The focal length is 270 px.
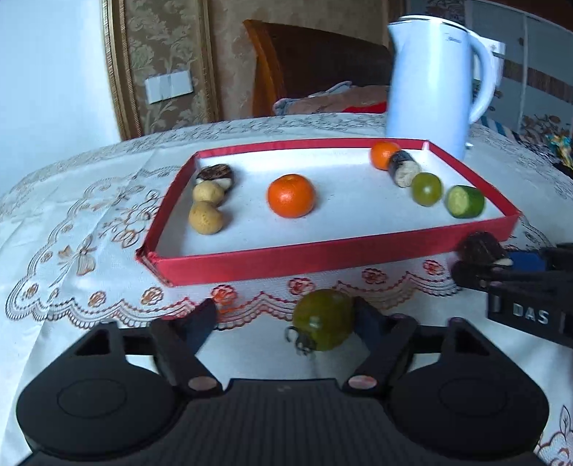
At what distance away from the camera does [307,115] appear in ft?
1.936

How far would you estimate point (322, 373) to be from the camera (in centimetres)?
13.0

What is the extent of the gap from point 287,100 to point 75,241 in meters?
1.091

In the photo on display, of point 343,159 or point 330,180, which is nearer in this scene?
point 330,180

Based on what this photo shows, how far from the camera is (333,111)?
1.014m

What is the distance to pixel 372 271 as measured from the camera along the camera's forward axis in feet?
0.623

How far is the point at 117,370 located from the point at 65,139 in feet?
3.139

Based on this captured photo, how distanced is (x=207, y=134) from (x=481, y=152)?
21.64 inches

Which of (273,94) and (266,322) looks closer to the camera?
(266,322)

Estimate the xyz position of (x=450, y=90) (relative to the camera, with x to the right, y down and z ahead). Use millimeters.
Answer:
(250, -217, 318)

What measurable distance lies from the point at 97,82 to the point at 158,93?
230mm

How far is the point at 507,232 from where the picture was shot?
0.656 ft

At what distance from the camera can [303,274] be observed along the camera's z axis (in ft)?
0.626

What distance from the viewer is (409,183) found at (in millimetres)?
281

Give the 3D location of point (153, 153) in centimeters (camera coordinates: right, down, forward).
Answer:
(-23.6, -14.3, 43.1)

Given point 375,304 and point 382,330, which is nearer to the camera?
point 382,330

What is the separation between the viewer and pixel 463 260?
0.573 feet

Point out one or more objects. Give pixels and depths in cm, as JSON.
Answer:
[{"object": "green tomato", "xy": [324, 319], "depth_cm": 12.5}, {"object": "red tray", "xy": [322, 257], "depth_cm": 17.9}, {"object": "wooden chair", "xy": [315, 68], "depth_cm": 126.8}]
